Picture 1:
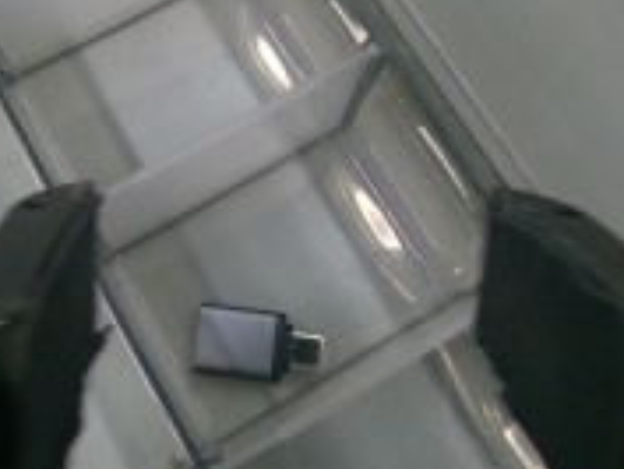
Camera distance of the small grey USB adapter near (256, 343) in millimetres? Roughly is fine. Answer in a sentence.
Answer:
That's 159 mm.
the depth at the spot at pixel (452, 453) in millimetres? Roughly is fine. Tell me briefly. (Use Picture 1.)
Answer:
168 mm, roughly.
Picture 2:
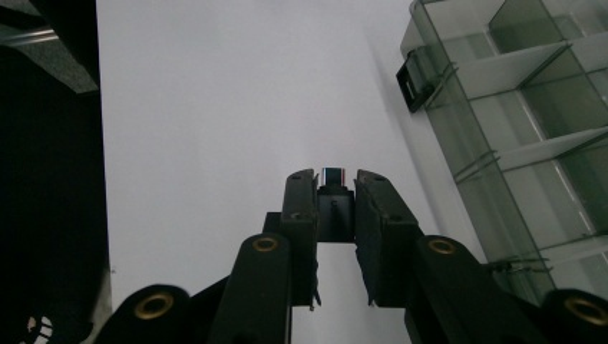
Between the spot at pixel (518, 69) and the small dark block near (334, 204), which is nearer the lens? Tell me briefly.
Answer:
the small dark block near (334, 204)
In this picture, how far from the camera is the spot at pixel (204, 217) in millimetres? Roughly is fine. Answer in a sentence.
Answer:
It's about 174 mm away.
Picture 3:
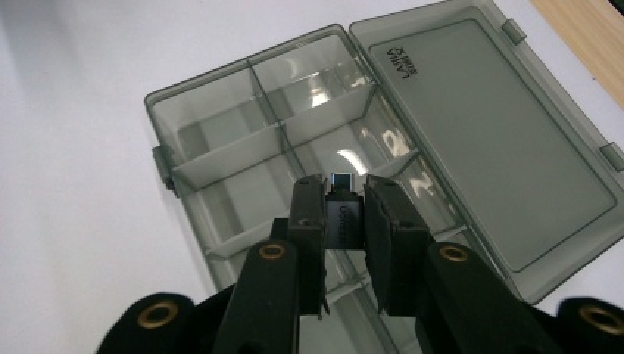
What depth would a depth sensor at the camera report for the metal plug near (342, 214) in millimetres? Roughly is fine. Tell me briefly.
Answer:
Around 85 mm.
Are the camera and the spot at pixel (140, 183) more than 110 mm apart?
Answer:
yes
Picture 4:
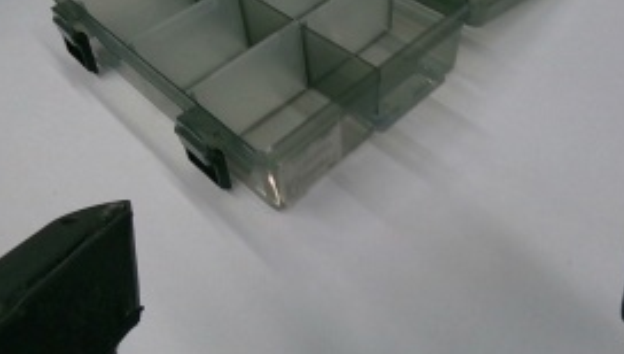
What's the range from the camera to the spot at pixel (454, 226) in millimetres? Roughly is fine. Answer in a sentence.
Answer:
It's 205 mm away.
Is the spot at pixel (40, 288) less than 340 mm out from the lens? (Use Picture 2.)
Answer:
yes
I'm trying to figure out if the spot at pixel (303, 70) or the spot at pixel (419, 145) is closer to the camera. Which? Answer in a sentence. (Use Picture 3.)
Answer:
That would be the spot at pixel (419, 145).
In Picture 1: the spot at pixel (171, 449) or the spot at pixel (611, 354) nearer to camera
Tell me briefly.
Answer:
Should be the spot at pixel (611, 354).
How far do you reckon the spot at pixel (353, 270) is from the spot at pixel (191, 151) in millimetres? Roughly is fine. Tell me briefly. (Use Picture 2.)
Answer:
roughly 115 mm
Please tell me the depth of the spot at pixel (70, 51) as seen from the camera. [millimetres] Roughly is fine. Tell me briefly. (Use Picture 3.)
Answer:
About 241 mm from the camera.
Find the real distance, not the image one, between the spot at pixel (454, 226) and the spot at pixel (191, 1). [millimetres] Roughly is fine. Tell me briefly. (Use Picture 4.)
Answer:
Somewhere around 202 mm.
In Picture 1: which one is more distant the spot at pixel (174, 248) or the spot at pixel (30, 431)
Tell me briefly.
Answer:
the spot at pixel (174, 248)
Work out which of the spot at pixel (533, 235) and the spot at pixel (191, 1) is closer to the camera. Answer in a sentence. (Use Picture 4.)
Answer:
It's the spot at pixel (533, 235).
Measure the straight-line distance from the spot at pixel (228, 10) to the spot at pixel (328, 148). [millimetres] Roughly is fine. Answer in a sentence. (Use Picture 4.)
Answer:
They're about 100 mm apart.
